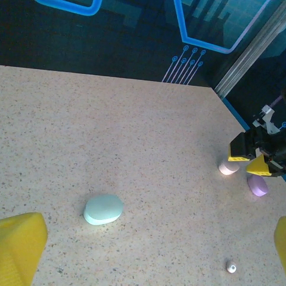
Does the mint case at pixel (103, 209) measure wider than 3.3 centimetres across? True or false?
=> True
